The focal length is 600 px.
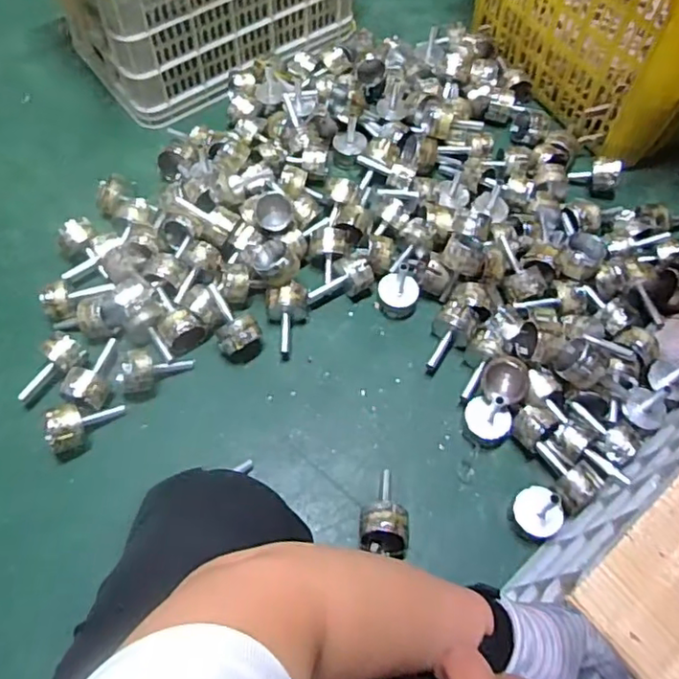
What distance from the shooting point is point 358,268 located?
962 mm

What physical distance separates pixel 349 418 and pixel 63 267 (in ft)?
1.788

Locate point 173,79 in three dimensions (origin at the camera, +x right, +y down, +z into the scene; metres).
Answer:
(-0.321, -0.506, 1.121)

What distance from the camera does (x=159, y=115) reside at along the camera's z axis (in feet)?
3.822

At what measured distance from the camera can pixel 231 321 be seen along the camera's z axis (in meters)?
0.905

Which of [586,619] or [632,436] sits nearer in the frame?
[586,619]

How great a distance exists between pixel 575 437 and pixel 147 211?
30.23 inches

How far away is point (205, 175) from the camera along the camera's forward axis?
39.76 inches

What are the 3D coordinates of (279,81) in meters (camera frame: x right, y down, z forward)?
(-0.124, -0.531, 1.196)

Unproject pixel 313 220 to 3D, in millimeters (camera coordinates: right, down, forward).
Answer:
(-47, -213, 1051)

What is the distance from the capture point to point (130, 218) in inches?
39.63

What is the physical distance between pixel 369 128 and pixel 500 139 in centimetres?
29.3

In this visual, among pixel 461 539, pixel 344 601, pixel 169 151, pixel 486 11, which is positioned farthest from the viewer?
pixel 486 11

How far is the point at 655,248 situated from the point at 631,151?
214 millimetres

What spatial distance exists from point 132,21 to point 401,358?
733 mm

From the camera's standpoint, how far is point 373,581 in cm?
34.7

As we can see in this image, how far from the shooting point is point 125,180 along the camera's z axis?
1090 mm

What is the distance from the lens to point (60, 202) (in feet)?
3.474

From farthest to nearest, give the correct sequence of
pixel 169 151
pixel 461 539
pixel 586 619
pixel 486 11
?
pixel 486 11, pixel 169 151, pixel 461 539, pixel 586 619

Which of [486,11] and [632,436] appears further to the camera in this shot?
[486,11]

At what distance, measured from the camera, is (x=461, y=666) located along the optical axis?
0.996 ft

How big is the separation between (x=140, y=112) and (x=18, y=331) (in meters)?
0.501
